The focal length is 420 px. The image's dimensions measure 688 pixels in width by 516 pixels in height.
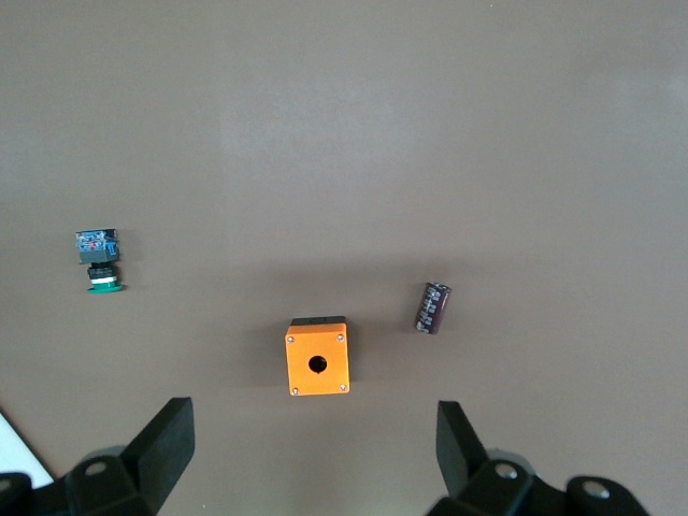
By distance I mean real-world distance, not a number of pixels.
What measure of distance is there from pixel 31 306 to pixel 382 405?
1.595 ft

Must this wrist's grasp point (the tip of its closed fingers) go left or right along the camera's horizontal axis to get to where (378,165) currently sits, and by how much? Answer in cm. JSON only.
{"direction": "right", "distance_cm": 5.1}

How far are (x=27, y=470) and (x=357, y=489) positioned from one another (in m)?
0.464

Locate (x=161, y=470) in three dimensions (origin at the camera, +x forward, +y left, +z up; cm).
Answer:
(12.4, 5.6, -6.4)

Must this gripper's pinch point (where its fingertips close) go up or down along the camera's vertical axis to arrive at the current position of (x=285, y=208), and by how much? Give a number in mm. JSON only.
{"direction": "up", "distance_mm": 125}

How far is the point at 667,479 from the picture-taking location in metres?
0.603

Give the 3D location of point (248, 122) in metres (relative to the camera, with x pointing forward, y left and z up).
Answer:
(0.504, 0.119, 0.167)

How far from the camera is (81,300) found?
0.542 m

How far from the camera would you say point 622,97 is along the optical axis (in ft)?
1.660

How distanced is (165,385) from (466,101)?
54.0cm

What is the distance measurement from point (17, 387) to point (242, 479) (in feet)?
1.092

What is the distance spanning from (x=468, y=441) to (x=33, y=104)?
0.608 m

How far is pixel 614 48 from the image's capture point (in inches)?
19.51

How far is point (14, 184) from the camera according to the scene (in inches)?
20.21

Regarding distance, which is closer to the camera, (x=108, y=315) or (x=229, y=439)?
(x=108, y=315)

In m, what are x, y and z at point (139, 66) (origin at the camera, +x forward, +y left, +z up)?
(0.490, 0.247, 0.230)

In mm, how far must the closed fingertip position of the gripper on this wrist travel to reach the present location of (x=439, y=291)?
386

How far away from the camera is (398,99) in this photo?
0.502m

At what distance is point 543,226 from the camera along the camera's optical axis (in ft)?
1.751

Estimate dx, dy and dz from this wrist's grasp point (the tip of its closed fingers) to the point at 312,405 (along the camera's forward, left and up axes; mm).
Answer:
(411, 37, -143)

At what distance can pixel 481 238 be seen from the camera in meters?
0.535

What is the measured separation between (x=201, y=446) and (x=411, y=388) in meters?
0.307

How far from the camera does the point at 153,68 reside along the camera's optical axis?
1.611 feet

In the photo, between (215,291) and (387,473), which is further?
(387,473)
